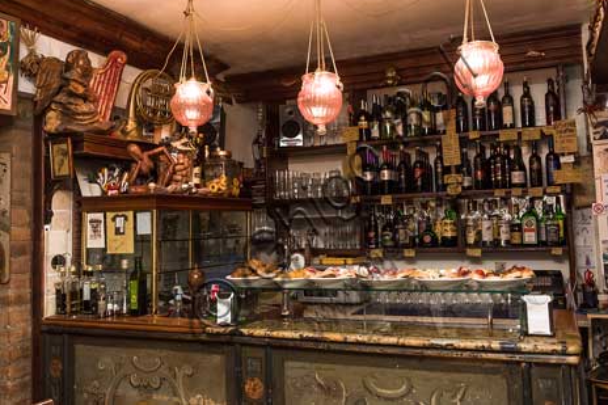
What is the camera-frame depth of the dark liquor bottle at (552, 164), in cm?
401.6
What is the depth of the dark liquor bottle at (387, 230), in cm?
437.3
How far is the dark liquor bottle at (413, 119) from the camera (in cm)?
432.8
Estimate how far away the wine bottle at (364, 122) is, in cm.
450.0
